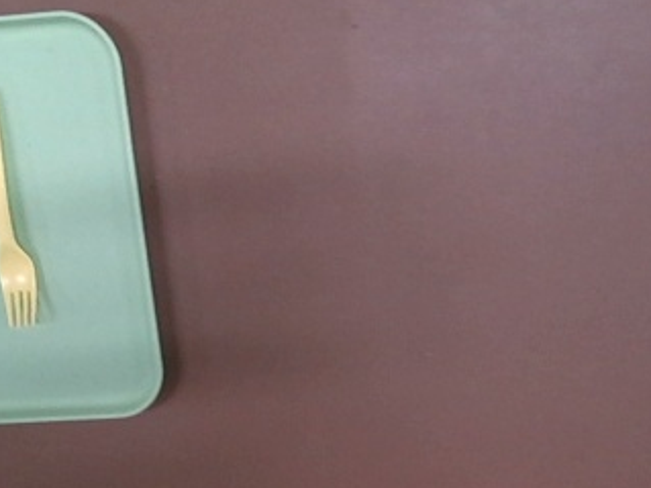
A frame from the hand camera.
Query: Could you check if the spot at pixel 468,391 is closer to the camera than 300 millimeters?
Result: No.
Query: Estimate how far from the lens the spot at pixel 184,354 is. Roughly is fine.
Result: 539 millimeters.
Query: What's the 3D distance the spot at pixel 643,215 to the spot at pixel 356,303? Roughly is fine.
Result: 193 millimeters.
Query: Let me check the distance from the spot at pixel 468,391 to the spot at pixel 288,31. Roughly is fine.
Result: 260 millimeters.
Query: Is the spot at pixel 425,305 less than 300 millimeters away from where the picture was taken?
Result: No.
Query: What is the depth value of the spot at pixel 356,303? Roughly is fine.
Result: 525 millimeters.
